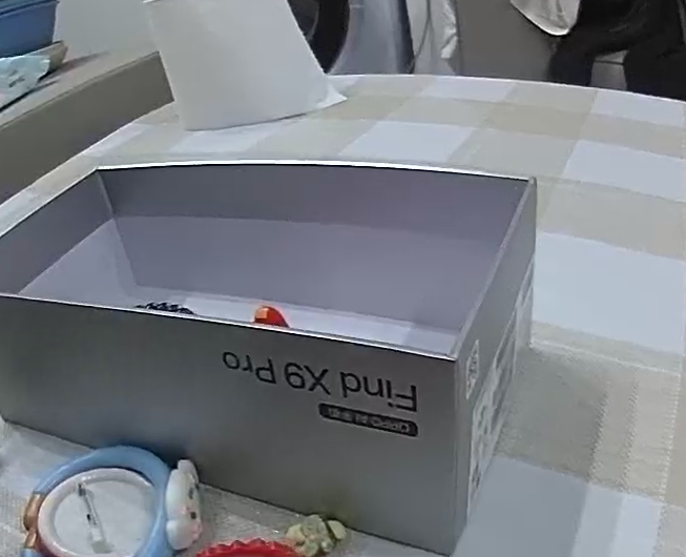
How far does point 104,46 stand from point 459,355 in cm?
195.2

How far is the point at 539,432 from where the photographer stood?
192 mm

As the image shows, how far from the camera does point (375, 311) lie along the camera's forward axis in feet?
0.819

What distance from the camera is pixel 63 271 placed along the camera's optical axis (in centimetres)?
25.5

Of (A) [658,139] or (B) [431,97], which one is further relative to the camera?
(B) [431,97]

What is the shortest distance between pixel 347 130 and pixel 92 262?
0.248 m

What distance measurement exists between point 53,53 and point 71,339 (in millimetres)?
714

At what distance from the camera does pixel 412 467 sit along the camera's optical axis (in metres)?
0.143

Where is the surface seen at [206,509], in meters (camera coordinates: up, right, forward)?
(-0.067, -0.040, 0.178)

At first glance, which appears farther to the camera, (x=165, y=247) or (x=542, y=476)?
(x=165, y=247)

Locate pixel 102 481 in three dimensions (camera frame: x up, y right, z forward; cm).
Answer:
(-6.0, -7.3, 18.0)

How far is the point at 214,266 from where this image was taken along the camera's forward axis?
271 mm

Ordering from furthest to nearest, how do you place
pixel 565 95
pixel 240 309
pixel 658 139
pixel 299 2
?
pixel 299 2 → pixel 565 95 → pixel 658 139 → pixel 240 309

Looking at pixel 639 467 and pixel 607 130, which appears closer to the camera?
pixel 639 467

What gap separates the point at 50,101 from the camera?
0.569 metres

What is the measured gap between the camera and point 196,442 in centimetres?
17.5

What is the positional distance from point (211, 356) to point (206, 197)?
0.115 m

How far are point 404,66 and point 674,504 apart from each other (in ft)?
4.654

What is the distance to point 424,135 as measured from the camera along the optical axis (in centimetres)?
44.3

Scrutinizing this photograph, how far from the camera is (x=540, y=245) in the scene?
294 millimetres

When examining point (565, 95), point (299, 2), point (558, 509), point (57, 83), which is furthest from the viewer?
point (299, 2)

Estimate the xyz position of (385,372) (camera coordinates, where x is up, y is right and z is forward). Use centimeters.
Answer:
(-1.9, 0.9, 13.2)

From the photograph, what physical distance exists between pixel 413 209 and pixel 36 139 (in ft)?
1.515
